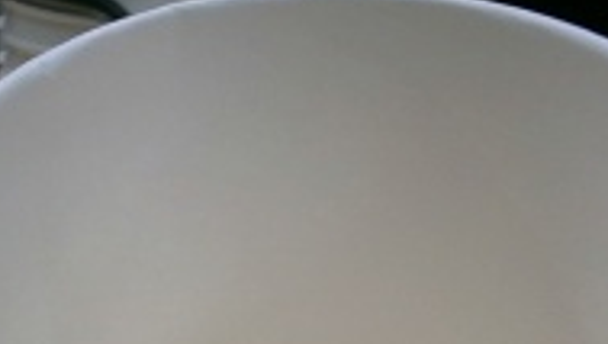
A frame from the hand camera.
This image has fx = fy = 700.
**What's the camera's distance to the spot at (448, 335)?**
The depth of the spot at (448, 335) is 127 millimeters.

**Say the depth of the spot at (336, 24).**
In camera coordinates, the spot at (336, 24) has a depth of 106 millimeters.

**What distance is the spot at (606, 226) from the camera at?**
In camera coordinates, the spot at (606, 226) has a depth of 94 millimeters.

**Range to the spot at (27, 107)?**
Along the camera's viewing axis, the spot at (27, 107) is 85 millimeters out.

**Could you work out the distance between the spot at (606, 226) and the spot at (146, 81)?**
A string stretched from the spot at (606, 226) to the spot at (146, 81) would measure 65 millimeters.

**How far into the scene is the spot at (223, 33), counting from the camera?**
The image puts the spot at (223, 33) at a depth of 103 millimeters.

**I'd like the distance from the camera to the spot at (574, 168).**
The depth of the spot at (574, 168) is 96 millimeters.

